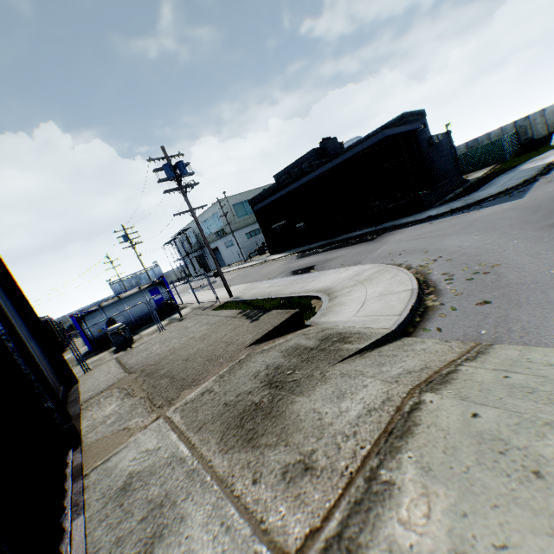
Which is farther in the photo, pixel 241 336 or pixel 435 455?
pixel 241 336

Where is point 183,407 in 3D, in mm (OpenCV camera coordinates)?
(-1885, 2614, 5559)

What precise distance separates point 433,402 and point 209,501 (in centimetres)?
282

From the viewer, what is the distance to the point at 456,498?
2.25 m

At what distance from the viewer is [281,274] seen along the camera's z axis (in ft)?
64.3

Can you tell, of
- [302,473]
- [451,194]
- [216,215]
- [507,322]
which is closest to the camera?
[302,473]

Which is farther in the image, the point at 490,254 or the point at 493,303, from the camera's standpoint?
the point at 490,254

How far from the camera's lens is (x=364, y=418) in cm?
341

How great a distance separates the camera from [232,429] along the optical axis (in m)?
4.25

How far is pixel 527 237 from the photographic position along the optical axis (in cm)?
838

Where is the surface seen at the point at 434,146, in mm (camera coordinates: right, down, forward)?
(13589, -11207, 23828)

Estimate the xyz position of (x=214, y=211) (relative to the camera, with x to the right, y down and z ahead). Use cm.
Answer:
(-999, -1040, 4409)

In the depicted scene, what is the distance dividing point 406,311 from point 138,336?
1737cm

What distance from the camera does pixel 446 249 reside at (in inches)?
408

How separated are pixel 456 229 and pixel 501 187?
716cm

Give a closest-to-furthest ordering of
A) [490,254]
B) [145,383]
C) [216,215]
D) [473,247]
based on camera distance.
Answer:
[145,383], [490,254], [473,247], [216,215]

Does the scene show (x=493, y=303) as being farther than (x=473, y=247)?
No

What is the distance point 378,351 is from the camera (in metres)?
5.32

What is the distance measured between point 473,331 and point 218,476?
16.5ft

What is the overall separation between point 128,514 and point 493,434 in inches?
168

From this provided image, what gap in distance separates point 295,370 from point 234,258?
4186 cm

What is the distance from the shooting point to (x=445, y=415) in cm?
300

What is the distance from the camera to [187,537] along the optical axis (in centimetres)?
288
